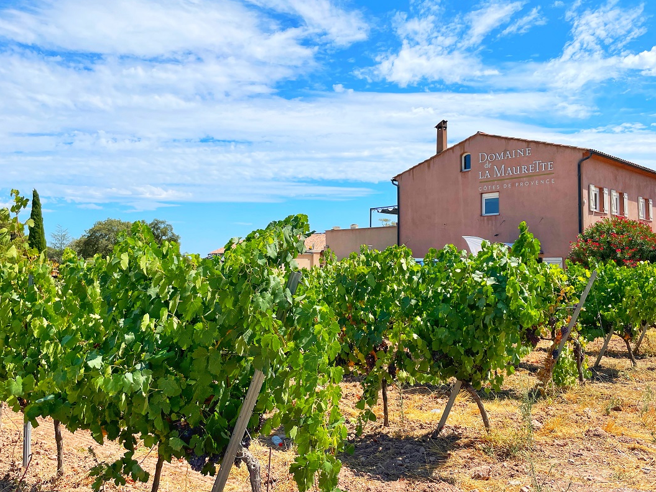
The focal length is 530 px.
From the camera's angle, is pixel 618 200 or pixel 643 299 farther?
pixel 618 200

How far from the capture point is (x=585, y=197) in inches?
791

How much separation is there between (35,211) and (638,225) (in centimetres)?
3004

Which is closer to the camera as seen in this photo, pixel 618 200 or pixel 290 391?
pixel 290 391

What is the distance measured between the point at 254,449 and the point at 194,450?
229cm

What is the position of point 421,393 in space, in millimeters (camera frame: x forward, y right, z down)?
(7494, 1344, 2113)

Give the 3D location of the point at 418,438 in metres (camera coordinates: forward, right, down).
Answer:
(5.48, 0.95, 2.02)

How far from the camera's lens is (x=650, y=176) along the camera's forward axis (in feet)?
83.0

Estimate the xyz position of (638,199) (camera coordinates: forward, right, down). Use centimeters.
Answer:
(2441, 1464, -218)

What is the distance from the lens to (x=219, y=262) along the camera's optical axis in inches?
118

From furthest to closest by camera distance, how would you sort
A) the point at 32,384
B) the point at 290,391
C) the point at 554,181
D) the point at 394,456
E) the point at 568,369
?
the point at 554,181
the point at 568,369
the point at 394,456
the point at 32,384
the point at 290,391

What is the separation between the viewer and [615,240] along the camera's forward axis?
1828 cm

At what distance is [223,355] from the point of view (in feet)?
9.38

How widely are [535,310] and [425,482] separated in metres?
2.14

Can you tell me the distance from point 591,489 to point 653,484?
1.88 feet

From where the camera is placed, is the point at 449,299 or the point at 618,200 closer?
the point at 449,299

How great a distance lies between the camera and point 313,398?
111 inches

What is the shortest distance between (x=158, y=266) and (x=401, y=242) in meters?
23.7

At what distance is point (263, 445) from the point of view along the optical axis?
207 inches

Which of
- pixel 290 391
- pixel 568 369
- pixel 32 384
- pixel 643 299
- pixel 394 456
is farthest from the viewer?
pixel 643 299

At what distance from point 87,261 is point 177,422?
81.2 inches

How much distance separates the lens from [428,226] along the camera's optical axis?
81.1 feet

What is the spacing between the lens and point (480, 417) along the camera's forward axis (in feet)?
19.9
